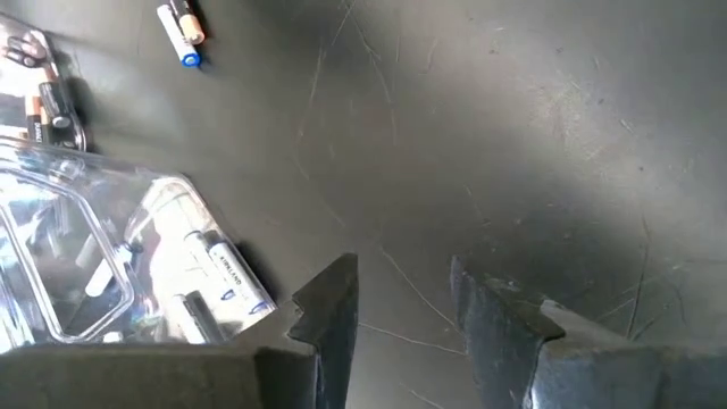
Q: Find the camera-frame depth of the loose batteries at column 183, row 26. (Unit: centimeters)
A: 22.0 cm.
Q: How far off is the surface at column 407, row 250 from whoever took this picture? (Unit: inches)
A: Close to 6.6 in.
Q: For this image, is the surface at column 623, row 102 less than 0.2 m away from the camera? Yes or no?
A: yes
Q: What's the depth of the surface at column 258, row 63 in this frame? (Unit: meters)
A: Roughly 0.211 m from the viewpoint.
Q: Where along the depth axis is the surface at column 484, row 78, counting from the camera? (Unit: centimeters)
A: Somewhere near 15.1 cm.
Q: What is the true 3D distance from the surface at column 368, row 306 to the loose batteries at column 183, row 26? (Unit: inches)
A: 7.7 in
